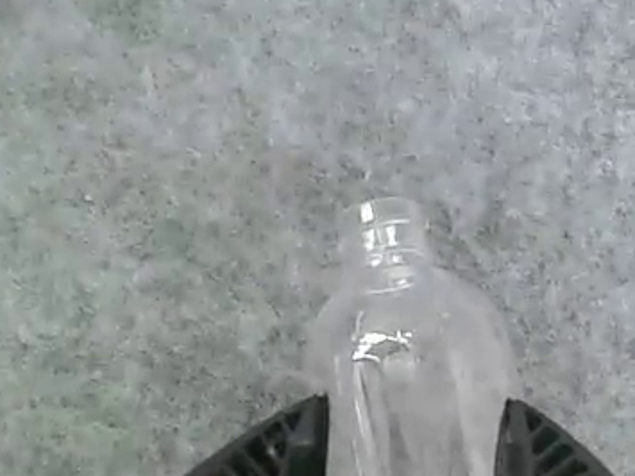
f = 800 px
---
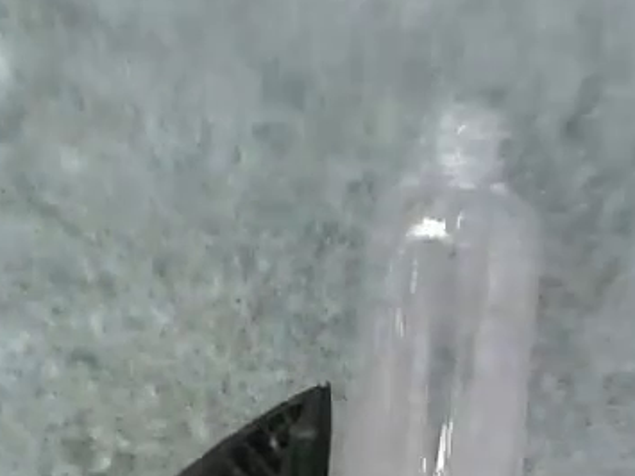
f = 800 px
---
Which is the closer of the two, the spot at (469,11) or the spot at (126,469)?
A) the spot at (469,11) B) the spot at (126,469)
B
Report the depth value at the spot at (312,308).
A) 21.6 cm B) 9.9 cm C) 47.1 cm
A
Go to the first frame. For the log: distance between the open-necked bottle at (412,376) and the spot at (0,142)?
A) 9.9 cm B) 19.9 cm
A
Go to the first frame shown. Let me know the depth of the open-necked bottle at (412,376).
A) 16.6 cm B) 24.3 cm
A
